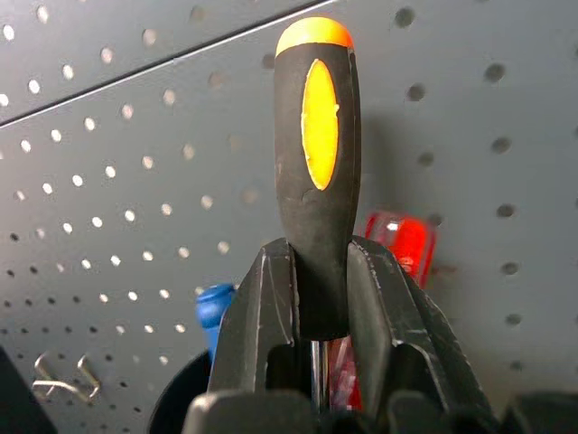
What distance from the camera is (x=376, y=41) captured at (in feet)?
0.399

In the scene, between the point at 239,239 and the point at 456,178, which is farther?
the point at 239,239

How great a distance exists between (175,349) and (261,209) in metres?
0.113

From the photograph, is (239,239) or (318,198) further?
(239,239)

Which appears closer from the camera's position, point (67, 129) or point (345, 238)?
point (345, 238)

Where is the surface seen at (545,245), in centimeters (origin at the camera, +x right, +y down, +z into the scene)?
(9.4, 0.9, 12.9)

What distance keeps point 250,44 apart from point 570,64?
0.106 meters

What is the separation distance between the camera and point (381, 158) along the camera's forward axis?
13.6 centimetres

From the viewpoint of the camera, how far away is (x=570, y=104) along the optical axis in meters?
0.111

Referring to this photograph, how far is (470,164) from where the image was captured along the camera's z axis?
127mm

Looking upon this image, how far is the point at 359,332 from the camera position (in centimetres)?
7.7

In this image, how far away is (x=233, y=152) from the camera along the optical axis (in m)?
0.154

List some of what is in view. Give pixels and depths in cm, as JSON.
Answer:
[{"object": "red screwdriver", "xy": [402, 245], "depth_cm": 11.1}, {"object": "orange-and-black screwdriver", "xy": [316, 163], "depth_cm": 8.5}]

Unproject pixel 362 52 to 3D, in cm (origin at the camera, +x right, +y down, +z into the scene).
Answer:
(2.6, -5.9, 12.4)

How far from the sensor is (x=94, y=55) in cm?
15.7

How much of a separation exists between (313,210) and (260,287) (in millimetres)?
25

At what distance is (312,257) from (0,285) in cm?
26.8

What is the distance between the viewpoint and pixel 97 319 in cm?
22.9
